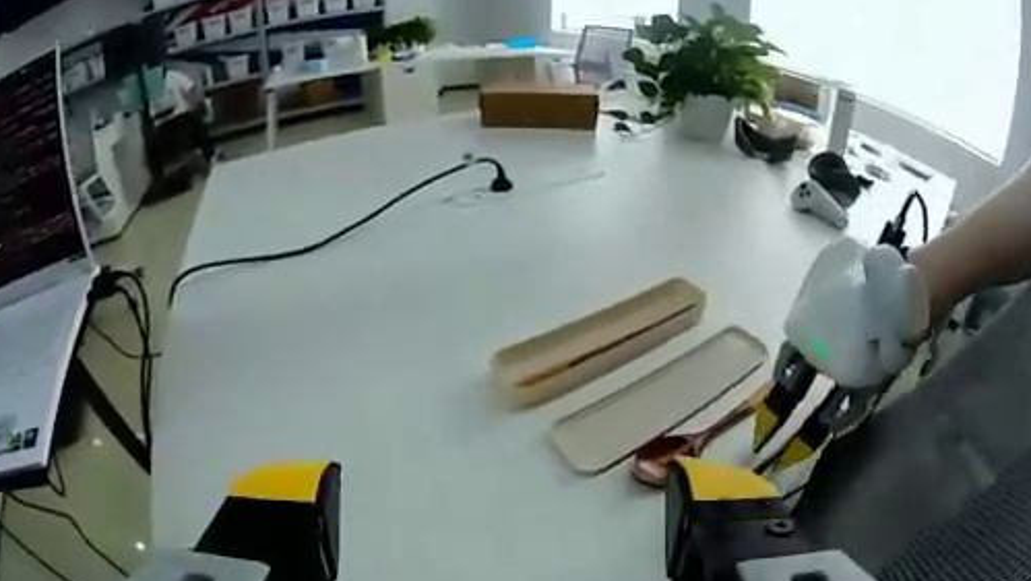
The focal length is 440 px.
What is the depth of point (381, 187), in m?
0.740
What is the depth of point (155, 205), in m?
2.838
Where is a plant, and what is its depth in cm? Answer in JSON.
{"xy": [701, 65], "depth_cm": 91.4}
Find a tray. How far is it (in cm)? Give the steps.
Location: (598, 340)
Opposite edges: (589, 314), (611, 368)
Span in pixels = √((611 - 589)² + (368 - 314)²) = 58 px
Physical span ≈ 5.5 cm
Depth = focal length × physical span / span in pixels = 440 × 5.5 / 58 = 41.7 cm
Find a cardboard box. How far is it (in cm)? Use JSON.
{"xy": [536, 104], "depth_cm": 101.1}
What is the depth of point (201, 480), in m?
0.254
